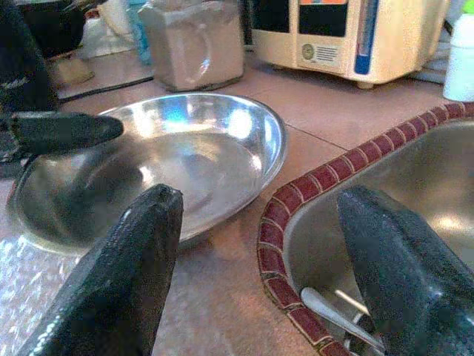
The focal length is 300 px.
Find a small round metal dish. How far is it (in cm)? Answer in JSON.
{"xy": [212, 146], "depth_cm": 24.5}
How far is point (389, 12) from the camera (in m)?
0.29
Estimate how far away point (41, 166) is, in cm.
20.0
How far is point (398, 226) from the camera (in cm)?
7.0
